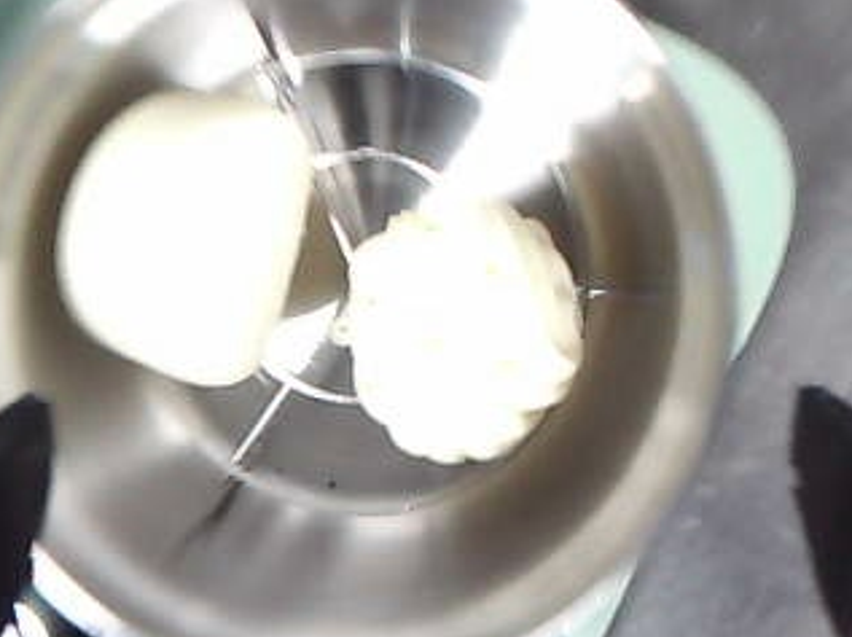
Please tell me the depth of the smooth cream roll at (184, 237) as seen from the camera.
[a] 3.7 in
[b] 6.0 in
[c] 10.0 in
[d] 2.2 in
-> [c]
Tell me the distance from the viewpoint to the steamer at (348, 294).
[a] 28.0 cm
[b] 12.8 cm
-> [a]
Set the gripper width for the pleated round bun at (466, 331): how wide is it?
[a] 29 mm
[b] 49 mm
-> [b]
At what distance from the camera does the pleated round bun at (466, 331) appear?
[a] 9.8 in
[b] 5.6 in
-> [a]
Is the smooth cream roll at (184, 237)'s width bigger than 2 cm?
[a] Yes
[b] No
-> [a]
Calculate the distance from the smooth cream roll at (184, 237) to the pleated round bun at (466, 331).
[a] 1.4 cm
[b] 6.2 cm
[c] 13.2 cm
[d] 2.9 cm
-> [b]
